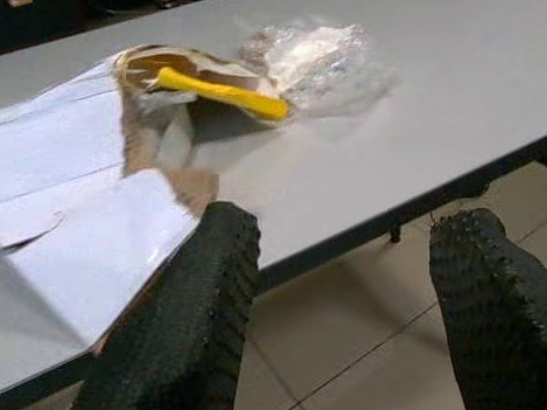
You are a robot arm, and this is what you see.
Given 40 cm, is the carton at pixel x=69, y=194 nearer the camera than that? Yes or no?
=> Yes.
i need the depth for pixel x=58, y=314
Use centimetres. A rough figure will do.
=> 24 cm.
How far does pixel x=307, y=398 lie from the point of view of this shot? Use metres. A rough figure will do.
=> 0.92 m.
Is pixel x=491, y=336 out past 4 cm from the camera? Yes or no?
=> Yes.
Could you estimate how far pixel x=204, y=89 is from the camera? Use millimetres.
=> 325 mm.
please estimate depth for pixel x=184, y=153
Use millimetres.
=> 359 mm.
